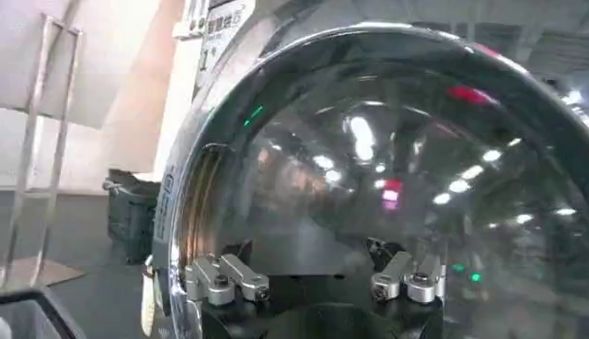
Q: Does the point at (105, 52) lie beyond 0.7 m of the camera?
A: yep
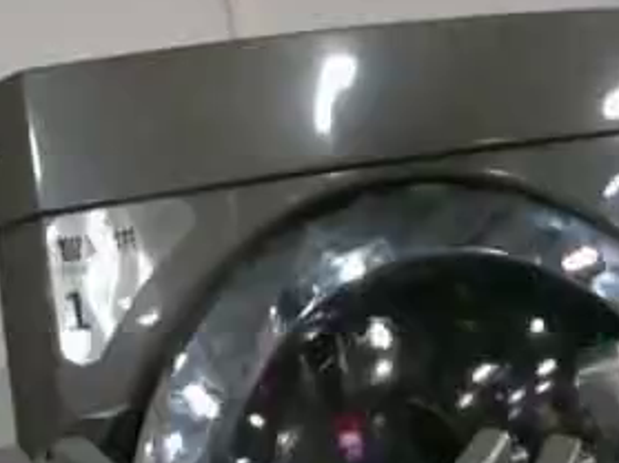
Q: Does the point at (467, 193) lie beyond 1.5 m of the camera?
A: nope
